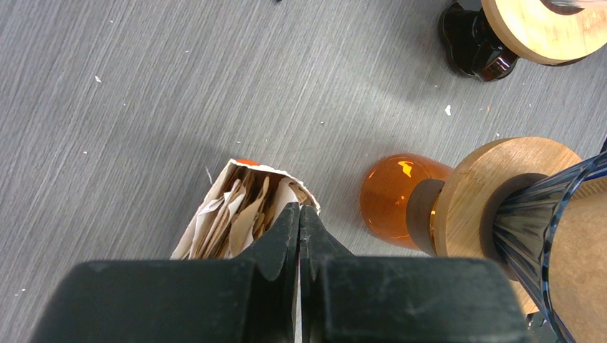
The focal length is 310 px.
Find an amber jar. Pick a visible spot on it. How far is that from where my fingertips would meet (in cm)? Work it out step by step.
Where the fingertips would meet: at (298, 210), depth ≈ 14.9 cm
Amber jar: at (401, 171), depth ≈ 26.5 cm
Forward = object depth - fingertip depth = 26.5 - 14.9 = 11.6 cm
Right of the fingertips ≈ 8.6 cm
Down from the fingertips ≈ -2.0 cm
Total distance = √(forward² + right² + down²) = √(11.6² + 8.6² + (-2.0)²) = 14.6 cm
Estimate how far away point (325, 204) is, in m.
0.295
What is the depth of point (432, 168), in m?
0.257
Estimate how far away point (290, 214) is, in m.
0.126
